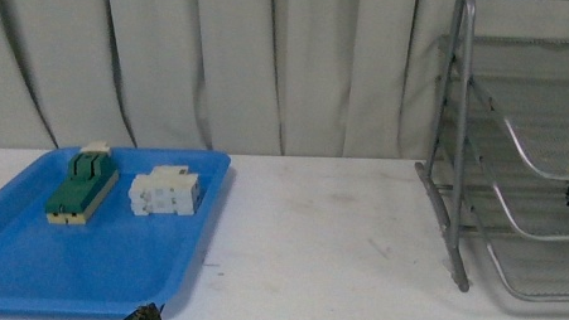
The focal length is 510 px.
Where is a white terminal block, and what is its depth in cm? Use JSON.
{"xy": [168, 190], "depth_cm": 60.5}
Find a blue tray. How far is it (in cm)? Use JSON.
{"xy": [5, 261], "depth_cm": 52.9}
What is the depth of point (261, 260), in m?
0.540
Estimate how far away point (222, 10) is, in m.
0.624
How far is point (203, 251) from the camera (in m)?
0.550
